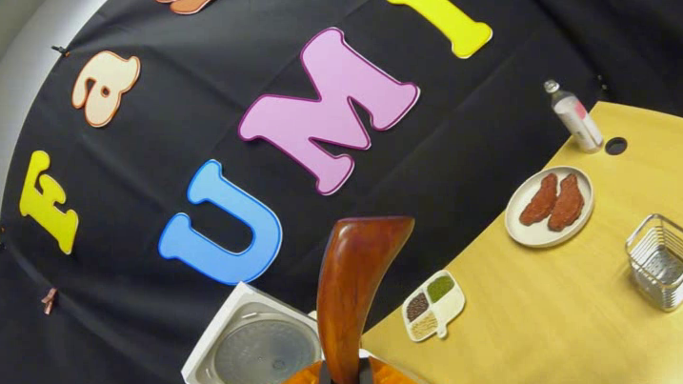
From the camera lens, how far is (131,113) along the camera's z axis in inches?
24.91

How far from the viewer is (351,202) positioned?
29.06 inches

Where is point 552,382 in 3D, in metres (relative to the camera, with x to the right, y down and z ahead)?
(0.302, 0.290, 0.265)

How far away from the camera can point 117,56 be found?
1.922 feet

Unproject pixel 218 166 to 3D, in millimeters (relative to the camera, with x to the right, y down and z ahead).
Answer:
(-293, -76, 689)

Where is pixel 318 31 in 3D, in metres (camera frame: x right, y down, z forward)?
(-0.053, -0.429, 0.623)

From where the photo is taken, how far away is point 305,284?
77.6 cm

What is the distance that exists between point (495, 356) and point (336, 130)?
0.616m

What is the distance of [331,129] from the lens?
0.688 meters

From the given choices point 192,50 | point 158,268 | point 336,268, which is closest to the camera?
point 336,268

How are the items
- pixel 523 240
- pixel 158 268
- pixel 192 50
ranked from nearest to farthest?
pixel 523 240 → pixel 192 50 → pixel 158 268

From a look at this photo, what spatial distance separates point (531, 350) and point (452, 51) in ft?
2.395

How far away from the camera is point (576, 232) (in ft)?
1.391

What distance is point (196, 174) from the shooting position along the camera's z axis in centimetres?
68.8

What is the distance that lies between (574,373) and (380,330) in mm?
532

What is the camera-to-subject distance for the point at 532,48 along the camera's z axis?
631mm

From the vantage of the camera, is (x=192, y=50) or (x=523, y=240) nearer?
(x=523, y=240)

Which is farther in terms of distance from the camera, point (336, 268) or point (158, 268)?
point (158, 268)

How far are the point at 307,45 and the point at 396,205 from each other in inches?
19.22

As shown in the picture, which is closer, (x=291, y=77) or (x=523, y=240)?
(x=523, y=240)

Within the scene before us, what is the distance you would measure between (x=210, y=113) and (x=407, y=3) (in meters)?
0.566

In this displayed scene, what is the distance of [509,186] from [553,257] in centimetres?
34.0

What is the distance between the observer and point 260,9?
600 mm
